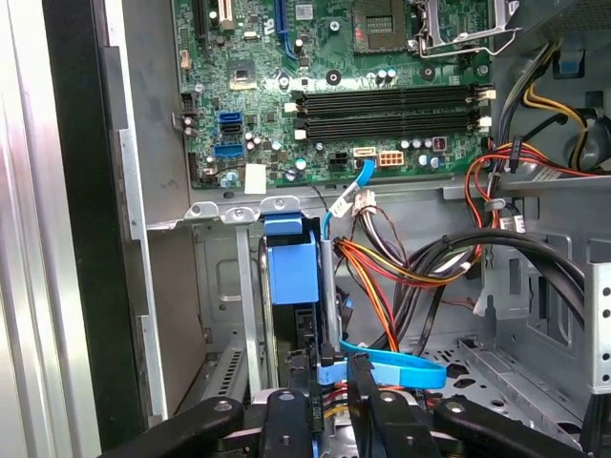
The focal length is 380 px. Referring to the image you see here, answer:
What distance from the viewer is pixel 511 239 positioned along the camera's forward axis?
0.789 ft

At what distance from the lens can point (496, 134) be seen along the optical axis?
0.31 metres

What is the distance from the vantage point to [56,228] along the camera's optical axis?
0.15 metres

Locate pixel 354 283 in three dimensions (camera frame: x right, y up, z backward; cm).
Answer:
(4.3, -4.3, -32.7)

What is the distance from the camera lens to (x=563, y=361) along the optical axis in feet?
0.79

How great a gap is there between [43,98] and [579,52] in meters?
0.38

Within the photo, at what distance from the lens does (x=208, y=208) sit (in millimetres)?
164

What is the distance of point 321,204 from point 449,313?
5.89 inches

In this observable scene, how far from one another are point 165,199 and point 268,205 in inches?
4.73

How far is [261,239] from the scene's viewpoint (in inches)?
6.96

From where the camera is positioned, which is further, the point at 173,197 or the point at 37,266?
the point at 173,197

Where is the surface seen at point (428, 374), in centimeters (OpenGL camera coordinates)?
(5.3, -6.1, -16.3)

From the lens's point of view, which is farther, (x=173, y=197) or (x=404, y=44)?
(x=404, y=44)

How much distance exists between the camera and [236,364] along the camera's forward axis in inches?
11.23

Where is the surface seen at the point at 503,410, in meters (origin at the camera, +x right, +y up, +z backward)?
(0.123, -0.110, -0.232)

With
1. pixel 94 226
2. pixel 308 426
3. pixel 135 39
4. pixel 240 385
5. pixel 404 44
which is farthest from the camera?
pixel 404 44

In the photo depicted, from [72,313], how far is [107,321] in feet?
0.05

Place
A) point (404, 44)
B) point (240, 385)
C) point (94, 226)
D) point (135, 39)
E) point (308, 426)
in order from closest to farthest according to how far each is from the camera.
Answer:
1. point (308, 426)
2. point (94, 226)
3. point (135, 39)
4. point (240, 385)
5. point (404, 44)

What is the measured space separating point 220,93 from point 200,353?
0.682 ft

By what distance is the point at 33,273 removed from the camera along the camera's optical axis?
0.494 feet

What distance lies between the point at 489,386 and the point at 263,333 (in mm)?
181

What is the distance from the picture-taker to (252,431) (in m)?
0.10

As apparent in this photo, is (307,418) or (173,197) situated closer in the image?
(307,418)
